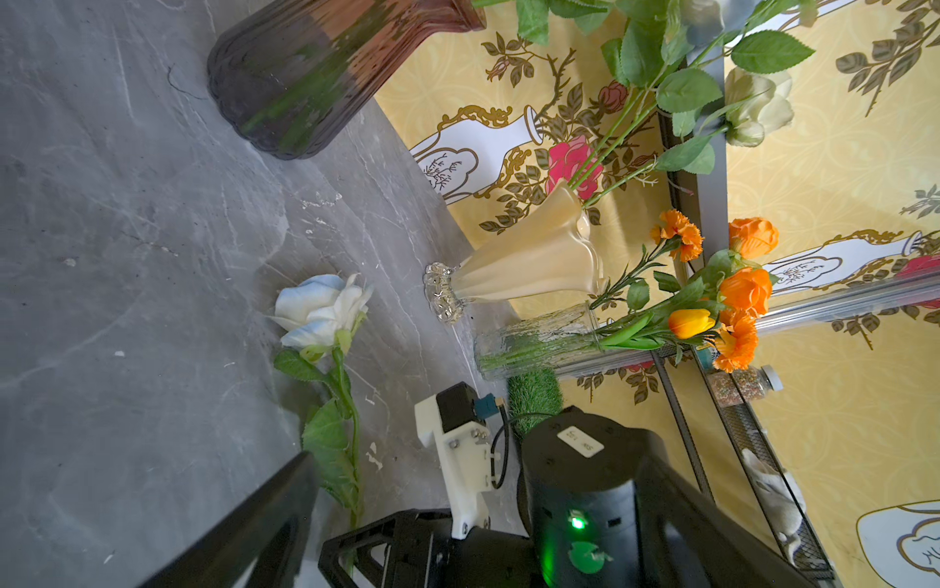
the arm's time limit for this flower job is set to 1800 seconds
How far ahead of the fingertips, in the direction they point, is the bloom at 320,309 in inches?
5.7
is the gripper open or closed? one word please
open
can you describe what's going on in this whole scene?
a grey marbled surface has a white flower with a green stem lying on it, with a few vases standing nearby, some holding white or orange flowers. a black and white robot arm or gripper with a green light is in view at the bottom. the background is yellow wallpaper printed with vases and flowers.
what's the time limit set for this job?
1800 seconds
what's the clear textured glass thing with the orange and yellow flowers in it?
a glass vase
Is the bloom at 320,309 further left than the gripper is?
yes
